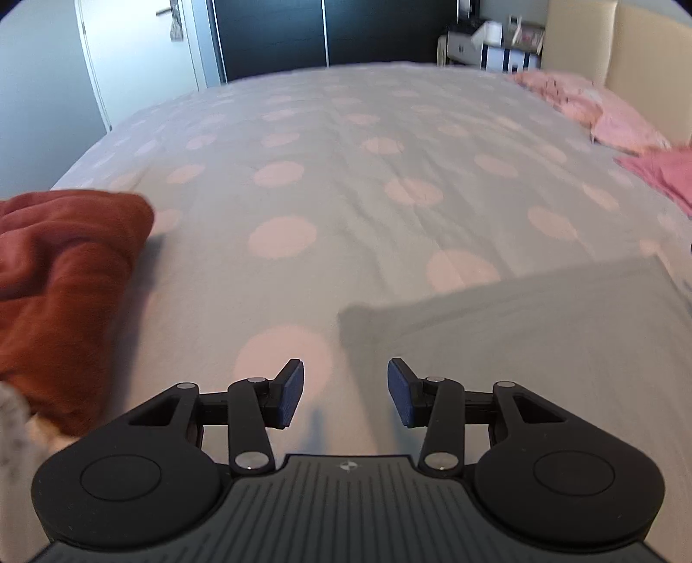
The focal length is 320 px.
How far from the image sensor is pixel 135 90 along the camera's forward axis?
158.9 cm

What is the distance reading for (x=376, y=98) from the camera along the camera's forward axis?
0.697 m

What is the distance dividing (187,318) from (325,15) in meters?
2.190

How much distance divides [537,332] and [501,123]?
566 millimetres

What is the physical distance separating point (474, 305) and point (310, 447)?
0.173 metres

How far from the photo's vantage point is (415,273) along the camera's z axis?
286mm

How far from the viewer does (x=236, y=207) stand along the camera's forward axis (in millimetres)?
371

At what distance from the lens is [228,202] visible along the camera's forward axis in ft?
1.251

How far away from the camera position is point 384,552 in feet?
0.123

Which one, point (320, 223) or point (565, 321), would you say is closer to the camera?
point (565, 321)

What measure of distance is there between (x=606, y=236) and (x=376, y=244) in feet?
1.044

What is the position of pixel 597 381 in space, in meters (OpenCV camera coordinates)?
(0.205, 0.077, 0.198)

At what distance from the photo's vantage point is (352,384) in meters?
0.214

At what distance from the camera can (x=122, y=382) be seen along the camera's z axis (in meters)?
0.210

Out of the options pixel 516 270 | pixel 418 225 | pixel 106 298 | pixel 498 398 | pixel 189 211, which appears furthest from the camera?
pixel 189 211

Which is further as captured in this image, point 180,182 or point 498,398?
point 180,182

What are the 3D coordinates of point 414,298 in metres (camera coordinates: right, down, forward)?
(0.055, 0.009, 0.266)
